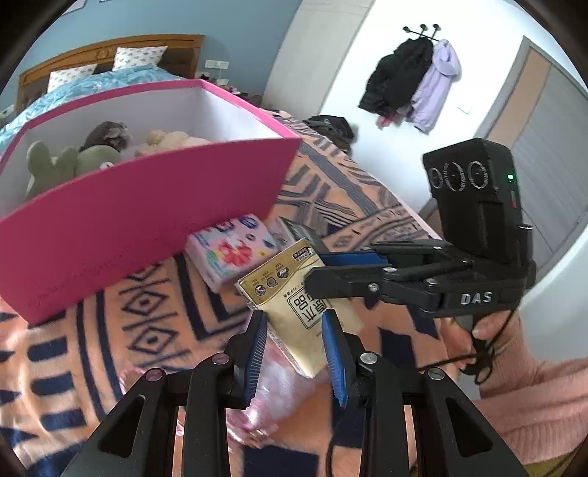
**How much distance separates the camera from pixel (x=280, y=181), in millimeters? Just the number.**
219

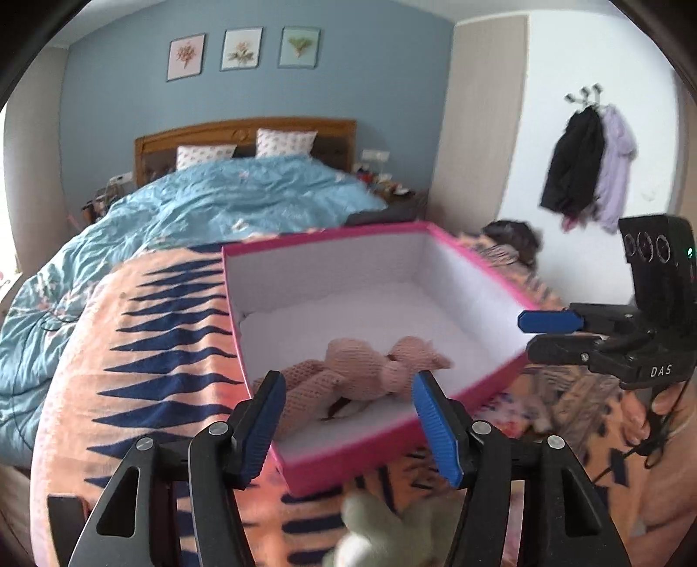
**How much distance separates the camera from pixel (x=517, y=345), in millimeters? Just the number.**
266

